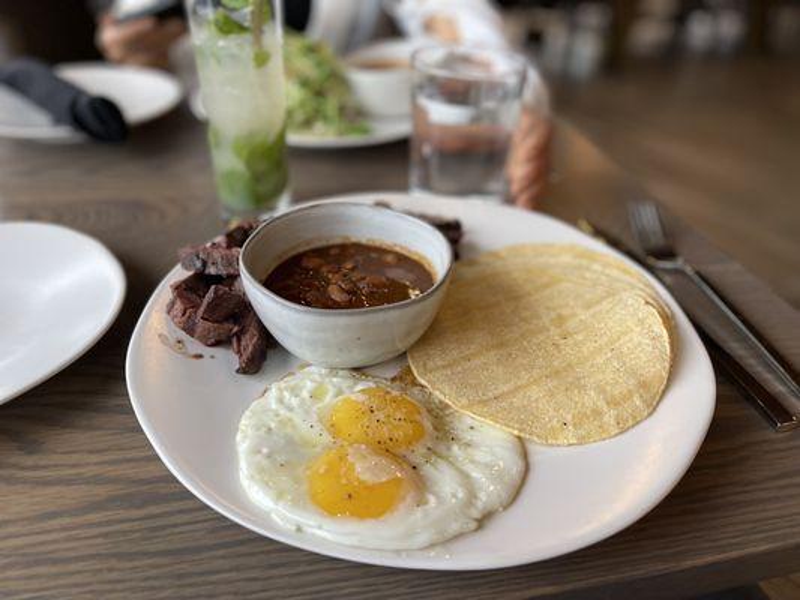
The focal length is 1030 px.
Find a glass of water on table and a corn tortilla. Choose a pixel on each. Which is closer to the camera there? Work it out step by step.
Glass of water on table: at (464, 119), depth ≈ 75.9 cm
Corn tortilla: at (550, 344), depth ≈ 56.4 cm
Compare the depths: 56.4 < 75.9
Answer: corn tortilla
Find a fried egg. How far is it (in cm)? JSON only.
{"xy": [371, 462], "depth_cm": 47.4}
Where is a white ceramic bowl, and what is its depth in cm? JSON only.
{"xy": [344, 323], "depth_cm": 50.5}
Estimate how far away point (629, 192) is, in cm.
78.2
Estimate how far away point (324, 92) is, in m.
0.859
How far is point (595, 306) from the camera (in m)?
0.592
